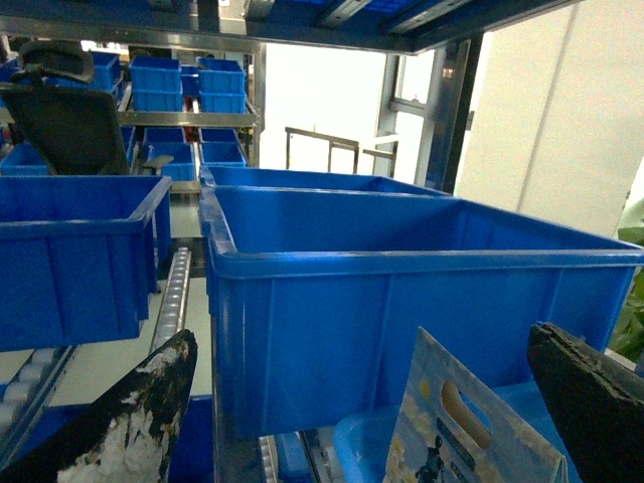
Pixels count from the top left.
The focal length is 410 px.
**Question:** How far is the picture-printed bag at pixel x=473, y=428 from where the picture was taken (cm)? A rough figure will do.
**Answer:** 22

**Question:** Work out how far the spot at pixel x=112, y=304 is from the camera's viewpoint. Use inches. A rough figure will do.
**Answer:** 21

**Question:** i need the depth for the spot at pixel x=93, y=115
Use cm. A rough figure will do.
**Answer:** 148

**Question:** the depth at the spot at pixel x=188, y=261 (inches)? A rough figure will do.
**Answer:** 35

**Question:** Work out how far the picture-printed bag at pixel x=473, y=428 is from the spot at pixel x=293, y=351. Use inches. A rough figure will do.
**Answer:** 6

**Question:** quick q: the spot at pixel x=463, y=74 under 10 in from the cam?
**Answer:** no

